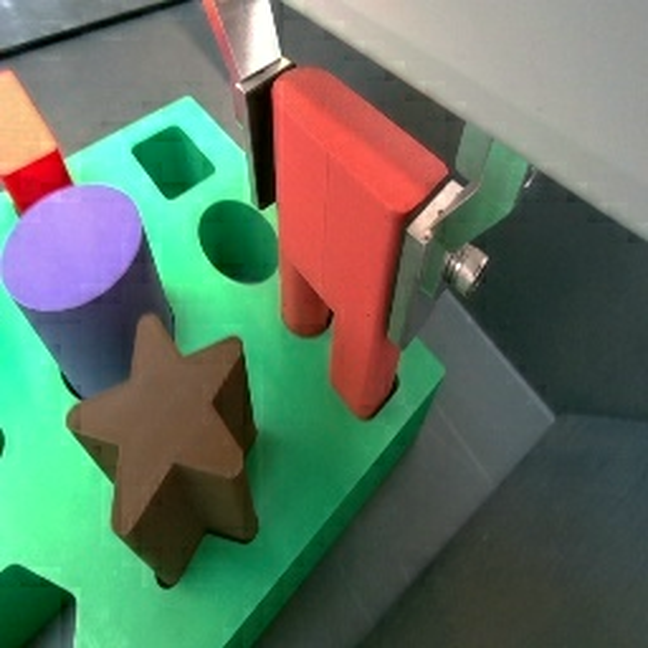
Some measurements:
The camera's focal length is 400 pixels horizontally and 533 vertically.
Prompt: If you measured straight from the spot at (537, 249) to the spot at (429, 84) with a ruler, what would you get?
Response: approximately 6.8 inches

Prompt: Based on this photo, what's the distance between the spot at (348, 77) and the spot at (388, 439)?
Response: approximately 8.6 inches

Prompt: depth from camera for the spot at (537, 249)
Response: approximately 8.6 inches

